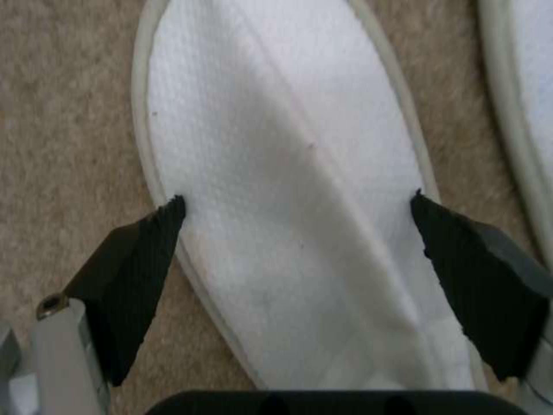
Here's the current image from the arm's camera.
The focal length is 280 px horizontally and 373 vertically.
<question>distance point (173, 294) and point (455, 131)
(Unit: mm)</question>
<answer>My estimate is 156 millimetres.</answer>
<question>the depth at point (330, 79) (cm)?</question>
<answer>Around 12.2 centimetres.</answer>
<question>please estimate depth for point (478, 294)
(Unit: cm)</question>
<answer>It's 8.9 centimetres away.</answer>
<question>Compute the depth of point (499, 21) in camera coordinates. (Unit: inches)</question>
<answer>Point (499, 21) sits about 4.8 inches away.</answer>
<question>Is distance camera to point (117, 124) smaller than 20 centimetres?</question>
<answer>Yep</answer>
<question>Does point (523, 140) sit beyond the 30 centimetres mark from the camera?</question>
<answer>Nope</answer>
